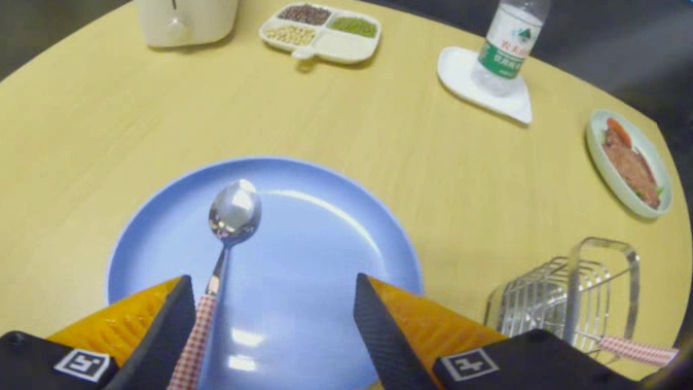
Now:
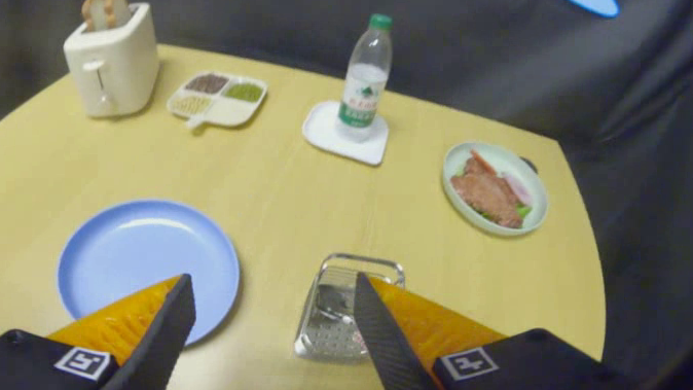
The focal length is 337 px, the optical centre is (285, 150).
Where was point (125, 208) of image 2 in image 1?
[224, 169]
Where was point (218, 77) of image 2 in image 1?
[317, 9]
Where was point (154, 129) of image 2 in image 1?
[244, 62]
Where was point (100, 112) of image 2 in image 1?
[167, 41]
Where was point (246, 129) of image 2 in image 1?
[367, 68]
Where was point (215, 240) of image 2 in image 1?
[365, 215]
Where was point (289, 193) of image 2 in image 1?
[442, 152]
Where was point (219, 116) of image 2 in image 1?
[332, 50]
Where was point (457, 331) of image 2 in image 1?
on the gripper
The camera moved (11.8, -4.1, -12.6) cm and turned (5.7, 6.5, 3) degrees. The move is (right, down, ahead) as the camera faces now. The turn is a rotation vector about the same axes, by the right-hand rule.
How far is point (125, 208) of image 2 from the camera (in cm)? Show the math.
Match in image 1: (224, 169)
Lens distortion: too large to triangulate
Depth ≈ 38.2 cm
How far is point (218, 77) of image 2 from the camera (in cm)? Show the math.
Match in image 1: (317, 9)
Lens distortion: too large to triangulate
Depth ≈ 65.5 cm
